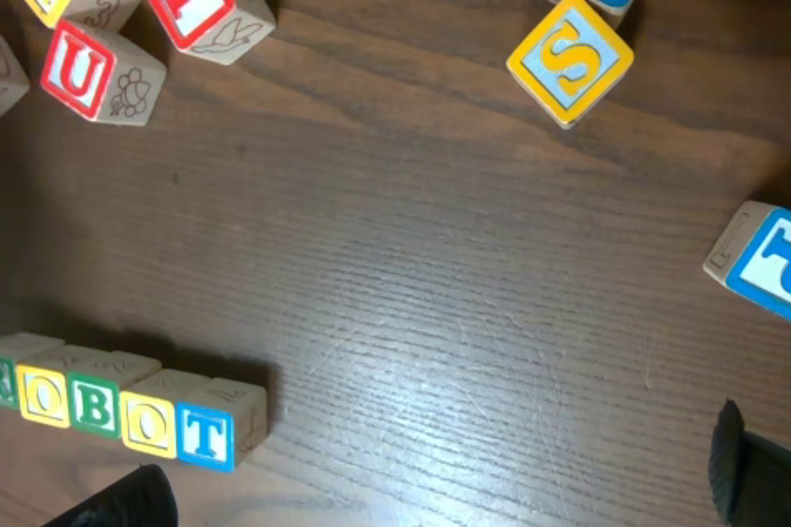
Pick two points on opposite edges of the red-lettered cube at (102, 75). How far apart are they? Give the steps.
True size ≈ 3.8 cm
Opposite edges: (88, 120), (117, 33)
Size in the image = √((117 − 88)² + (120 − 33)²) = 92 px
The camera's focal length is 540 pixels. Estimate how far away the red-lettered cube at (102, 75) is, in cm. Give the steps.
Depth = focal length × true size / size in the image = 540 × 3.8 / 92 = 22.3 cm
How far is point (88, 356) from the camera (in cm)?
27.4
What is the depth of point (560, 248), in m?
0.214
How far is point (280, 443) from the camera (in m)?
0.269
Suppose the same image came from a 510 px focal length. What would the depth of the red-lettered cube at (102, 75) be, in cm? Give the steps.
Depth = focal length × true size / size in the image = 510 × 3.8 / 92 = 21.1 cm
